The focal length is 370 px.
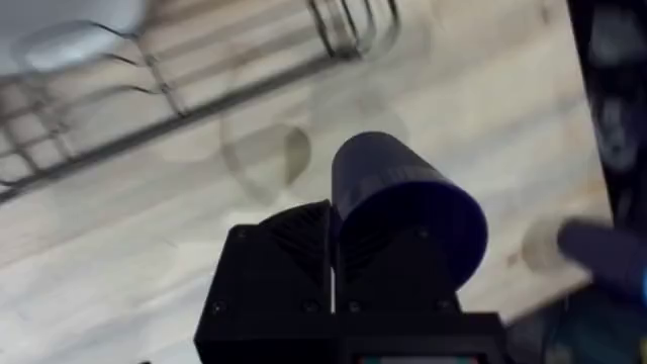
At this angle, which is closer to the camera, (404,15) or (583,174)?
(404,15)

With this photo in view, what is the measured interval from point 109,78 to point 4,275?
22.2cm

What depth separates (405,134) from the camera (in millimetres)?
421

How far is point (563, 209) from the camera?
0.482 m

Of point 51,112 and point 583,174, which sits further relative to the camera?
point 583,174

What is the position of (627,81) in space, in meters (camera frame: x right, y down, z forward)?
(0.917, -0.293, 1.130)

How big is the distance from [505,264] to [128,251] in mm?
449

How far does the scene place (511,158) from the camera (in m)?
0.453

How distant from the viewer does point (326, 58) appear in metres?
0.386

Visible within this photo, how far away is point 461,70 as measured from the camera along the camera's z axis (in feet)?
1.375

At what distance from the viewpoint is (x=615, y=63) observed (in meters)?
1.143

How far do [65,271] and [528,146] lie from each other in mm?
537

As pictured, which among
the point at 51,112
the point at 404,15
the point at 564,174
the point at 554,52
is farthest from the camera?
the point at 564,174

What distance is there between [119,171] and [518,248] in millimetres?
477

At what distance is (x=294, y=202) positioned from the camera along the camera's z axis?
1.346 ft

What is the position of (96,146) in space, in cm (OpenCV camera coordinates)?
(-22.6, -3.0, 36.0)

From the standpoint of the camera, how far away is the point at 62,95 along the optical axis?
34.5 centimetres

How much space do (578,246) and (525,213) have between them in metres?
0.069

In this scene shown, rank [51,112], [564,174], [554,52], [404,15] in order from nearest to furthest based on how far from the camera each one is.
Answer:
[51,112] < [404,15] < [554,52] < [564,174]

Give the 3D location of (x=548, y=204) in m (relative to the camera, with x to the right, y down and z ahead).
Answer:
(0.284, 0.036, 0.476)

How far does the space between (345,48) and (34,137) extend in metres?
0.312

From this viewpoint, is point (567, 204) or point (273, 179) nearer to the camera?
point (273, 179)

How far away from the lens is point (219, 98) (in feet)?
1.224
